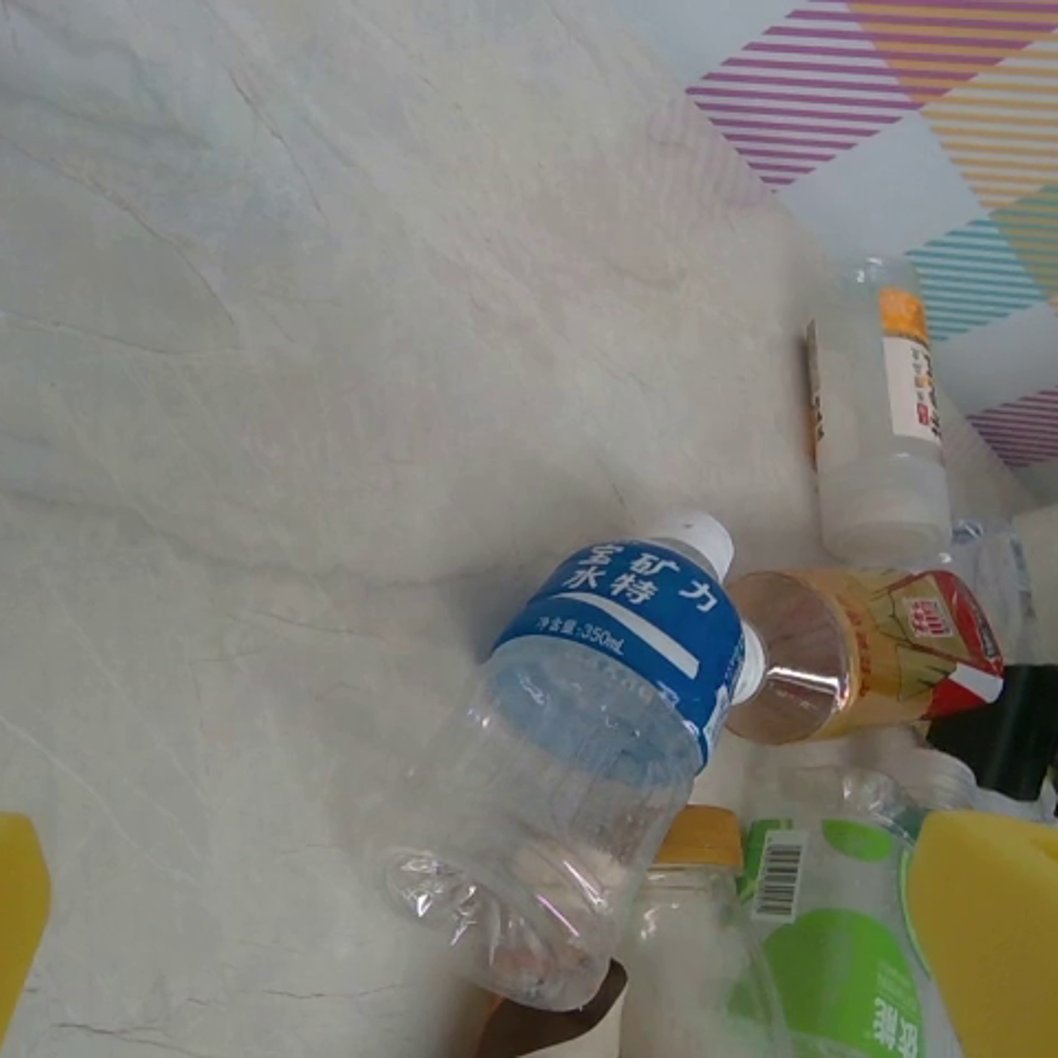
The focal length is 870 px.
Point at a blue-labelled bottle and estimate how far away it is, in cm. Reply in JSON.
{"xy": [530, 821], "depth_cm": 20.5}
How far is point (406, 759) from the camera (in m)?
0.24
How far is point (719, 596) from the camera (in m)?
0.25
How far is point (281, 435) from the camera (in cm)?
23.9
